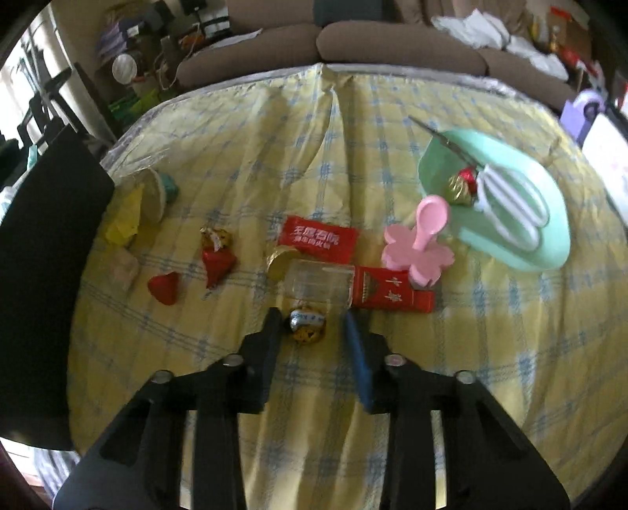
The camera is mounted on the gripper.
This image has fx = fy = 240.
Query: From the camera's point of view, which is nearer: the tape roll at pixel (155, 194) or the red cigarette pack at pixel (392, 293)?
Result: red cigarette pack
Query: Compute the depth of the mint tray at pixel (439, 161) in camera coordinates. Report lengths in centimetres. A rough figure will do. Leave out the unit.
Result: 16
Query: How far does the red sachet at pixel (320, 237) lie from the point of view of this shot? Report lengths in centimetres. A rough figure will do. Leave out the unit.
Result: 14
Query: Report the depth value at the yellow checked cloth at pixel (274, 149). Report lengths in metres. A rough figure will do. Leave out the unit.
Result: 0.20
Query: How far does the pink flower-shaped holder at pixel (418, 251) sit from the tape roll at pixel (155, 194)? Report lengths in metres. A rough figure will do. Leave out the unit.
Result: 0.21
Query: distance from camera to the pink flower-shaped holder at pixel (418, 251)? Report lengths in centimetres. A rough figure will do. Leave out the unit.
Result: 13
